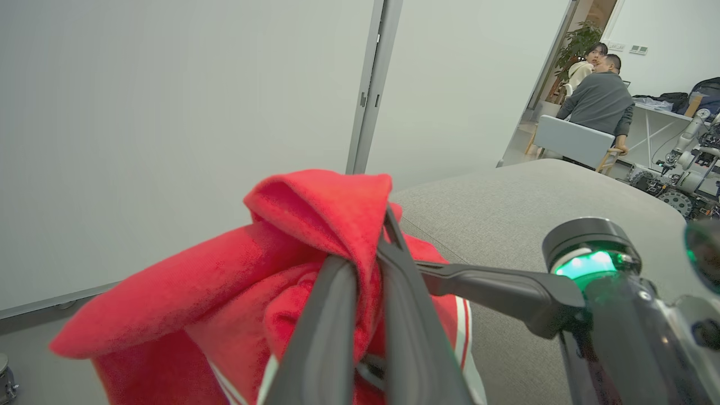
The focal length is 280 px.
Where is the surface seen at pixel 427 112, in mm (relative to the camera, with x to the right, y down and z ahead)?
(223, -268, 913)

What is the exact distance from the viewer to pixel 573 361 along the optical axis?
0.349 feet

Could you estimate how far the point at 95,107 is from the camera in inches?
16.28

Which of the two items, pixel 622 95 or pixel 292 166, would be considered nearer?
pixel 292 166

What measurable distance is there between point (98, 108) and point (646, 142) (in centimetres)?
462.0

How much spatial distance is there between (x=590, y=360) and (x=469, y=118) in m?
1.09

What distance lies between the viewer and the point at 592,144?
7.563ft

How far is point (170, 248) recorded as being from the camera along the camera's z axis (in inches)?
23.47

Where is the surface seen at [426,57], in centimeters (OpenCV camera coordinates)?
(19.0, -39.6, 79.2)

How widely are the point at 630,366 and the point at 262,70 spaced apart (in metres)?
0.62

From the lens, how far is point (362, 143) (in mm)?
808

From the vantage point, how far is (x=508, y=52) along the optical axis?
1017 millimetres

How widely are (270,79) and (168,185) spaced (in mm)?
296

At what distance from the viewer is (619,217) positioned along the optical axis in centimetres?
65.4

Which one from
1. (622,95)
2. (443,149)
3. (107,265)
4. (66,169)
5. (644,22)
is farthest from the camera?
(644,22)

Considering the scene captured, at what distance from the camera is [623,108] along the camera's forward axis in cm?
219.5

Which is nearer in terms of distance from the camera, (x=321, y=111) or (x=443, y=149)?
(x=321, y=111)

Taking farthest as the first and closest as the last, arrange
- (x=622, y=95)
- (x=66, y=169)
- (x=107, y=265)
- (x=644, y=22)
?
1. (x=644, y=22)
2. (x=622, y=95)
3. (x=107, y=265)
4. (x=66, y=169)

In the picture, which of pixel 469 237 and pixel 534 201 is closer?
pixel 469 237

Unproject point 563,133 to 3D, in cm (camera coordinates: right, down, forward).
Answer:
(188.1, -55.3, 249.9)

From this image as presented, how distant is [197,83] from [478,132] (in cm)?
104.5

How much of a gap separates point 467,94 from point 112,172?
1.03 metres

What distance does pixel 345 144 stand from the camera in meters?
0.77
